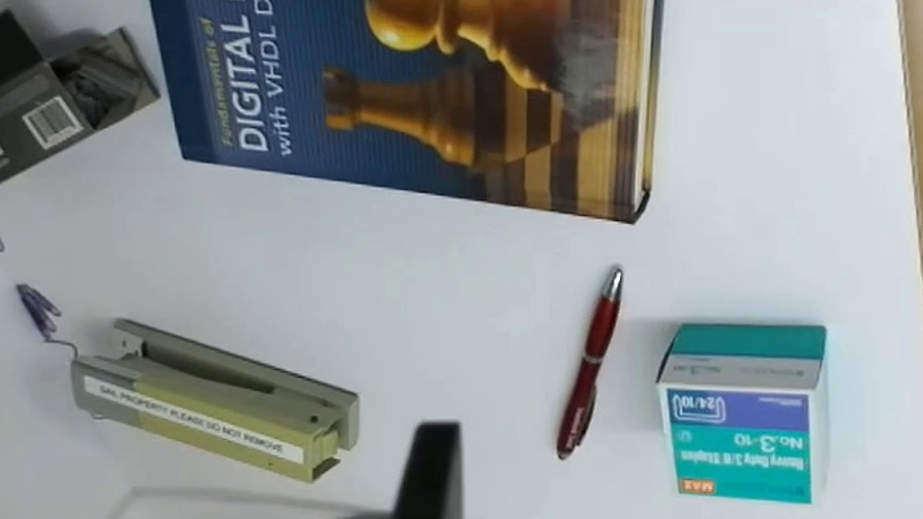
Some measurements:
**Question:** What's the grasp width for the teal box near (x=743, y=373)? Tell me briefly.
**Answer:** Probably around 76 mm.

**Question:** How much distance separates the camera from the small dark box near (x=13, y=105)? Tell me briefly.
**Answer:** It's roughly 526 mm from the lens.

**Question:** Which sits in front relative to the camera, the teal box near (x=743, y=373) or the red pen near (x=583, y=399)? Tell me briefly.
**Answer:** It looks like the teal box is nearer.

